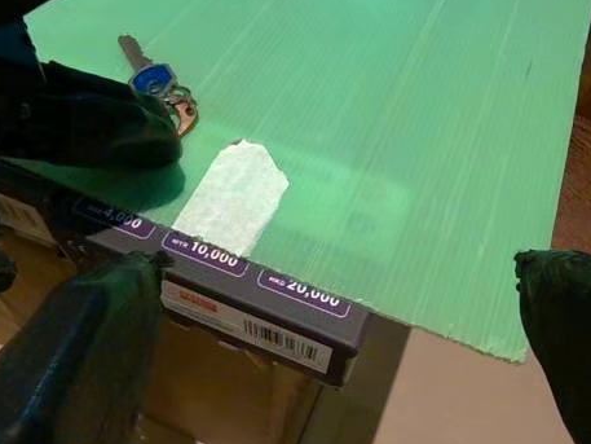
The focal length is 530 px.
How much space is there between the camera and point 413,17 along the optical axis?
299mm

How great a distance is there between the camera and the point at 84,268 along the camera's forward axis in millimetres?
233

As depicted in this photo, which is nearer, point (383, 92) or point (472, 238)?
point (472, 238)

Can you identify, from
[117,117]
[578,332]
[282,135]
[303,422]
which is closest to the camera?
[578,332]

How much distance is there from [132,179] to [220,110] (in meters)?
0.055

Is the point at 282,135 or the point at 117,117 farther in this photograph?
the point at 282,135

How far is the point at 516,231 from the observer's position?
212 mm

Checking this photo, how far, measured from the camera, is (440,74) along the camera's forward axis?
0.269 meters

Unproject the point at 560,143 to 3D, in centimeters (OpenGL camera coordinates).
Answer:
(12.2, 3.6, -23.7)

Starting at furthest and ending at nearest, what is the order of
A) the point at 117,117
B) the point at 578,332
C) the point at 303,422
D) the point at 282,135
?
the point at 303,422
the point at 282,135
the point at 117,117
the point at 578,332

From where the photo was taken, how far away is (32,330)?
70 millimetres

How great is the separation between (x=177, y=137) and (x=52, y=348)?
17.3 cm

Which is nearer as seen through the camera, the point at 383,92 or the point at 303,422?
the point at 383,92

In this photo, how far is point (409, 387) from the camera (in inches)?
30.22

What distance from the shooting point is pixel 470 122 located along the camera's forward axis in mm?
249

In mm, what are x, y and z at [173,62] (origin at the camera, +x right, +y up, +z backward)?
(-62, 81, -266)

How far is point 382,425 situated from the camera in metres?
0.748

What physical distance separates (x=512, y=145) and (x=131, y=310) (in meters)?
0.209

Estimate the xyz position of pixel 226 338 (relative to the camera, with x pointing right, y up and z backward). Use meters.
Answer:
(-0.029, -0.050, -0.226)

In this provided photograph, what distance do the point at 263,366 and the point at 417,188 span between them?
0.125 meters

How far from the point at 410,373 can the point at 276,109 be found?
2.036ft

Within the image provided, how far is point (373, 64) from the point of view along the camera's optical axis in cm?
27.2

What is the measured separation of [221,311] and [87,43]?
16.4 centimetres
